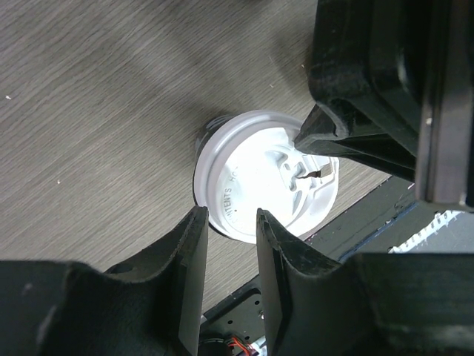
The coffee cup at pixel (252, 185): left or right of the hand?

The coffee cup at pixel (252, 185)? right.

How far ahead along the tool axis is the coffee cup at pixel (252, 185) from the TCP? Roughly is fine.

1 in in the pointing direction.

